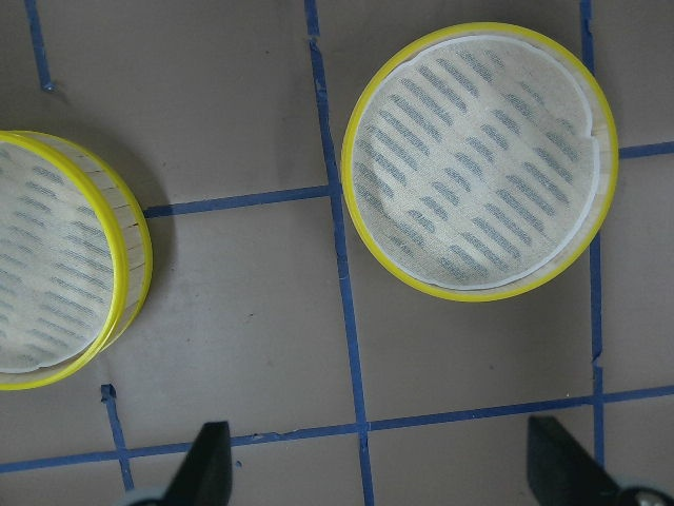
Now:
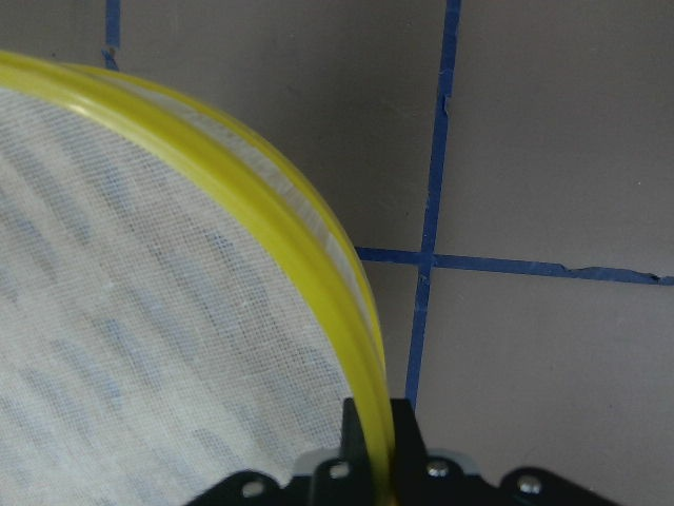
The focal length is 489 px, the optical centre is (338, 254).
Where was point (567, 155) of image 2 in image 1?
out of view
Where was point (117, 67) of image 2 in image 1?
[319, 51]
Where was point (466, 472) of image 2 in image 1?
on the gripper
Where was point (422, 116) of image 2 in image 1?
[570, 39]
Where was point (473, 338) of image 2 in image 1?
[639, 215]
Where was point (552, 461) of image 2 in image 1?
out of view
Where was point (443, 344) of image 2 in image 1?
[615, 224]
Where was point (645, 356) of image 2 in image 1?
out of view
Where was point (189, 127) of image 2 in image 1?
moved
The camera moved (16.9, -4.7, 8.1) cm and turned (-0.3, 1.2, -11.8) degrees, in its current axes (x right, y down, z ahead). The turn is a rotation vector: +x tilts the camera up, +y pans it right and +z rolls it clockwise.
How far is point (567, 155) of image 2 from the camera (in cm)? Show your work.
Match in image 1: out of view, so can't triangulate
Depth ≈ 35.3 cm
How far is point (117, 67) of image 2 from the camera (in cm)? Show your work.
Match in image 1: (319, 51)
Lens distortion: small
With the camera's turn undone = (319, 51) rotated by (0.3, -1.2, 11.8) degrees = (351, 47)
Disparity in x = 351 - 117 = 234 px
Pixels from centre = 351 - 338 = 13 px
Depth = (focal length × move right - pixels from centre × move ahead) / disparity = (489 × 16.9 - 13 × 8.1) / 234 = (8264.1 - 105.3) / 234 = 8158.8 / 234 = 34.9 cm
